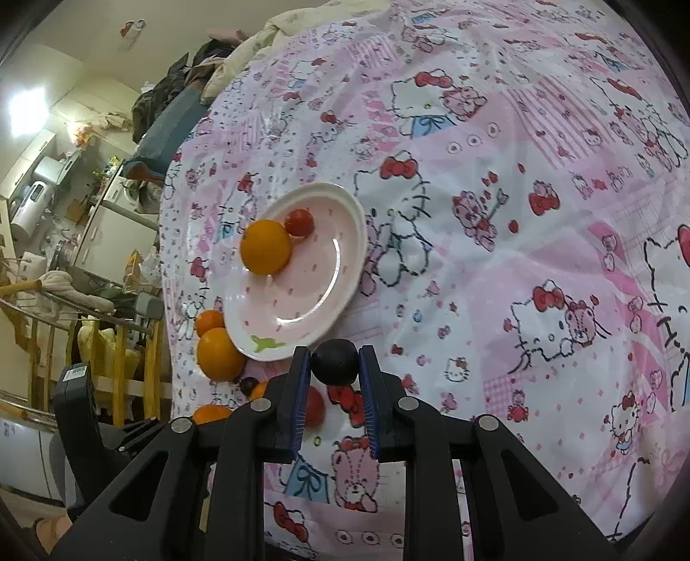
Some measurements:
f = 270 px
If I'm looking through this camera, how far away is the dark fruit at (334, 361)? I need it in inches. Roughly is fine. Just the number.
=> 4
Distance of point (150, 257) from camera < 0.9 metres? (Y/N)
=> N.
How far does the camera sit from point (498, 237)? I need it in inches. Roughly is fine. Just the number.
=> 7
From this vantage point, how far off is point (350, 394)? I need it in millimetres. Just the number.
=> 204
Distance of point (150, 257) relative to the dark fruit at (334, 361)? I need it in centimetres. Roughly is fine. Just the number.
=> 220
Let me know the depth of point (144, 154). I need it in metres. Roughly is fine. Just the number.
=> 0.44
